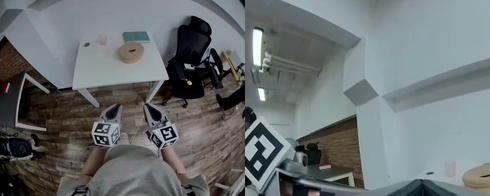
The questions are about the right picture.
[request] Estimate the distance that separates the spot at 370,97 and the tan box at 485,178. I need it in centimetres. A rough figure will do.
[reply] Looks like 117 cm.
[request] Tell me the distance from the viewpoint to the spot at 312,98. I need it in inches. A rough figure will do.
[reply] Roughly 139 in from the viewpoint.
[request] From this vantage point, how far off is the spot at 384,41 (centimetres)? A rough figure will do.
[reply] Depth: 139 cm.
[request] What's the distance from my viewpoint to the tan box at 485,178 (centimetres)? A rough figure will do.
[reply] The camera is 26 cm from the tan box at 485,178.
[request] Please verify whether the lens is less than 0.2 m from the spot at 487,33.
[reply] no
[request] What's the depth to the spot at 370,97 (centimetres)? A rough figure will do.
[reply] Roughly 131 cm from the viewpoint.
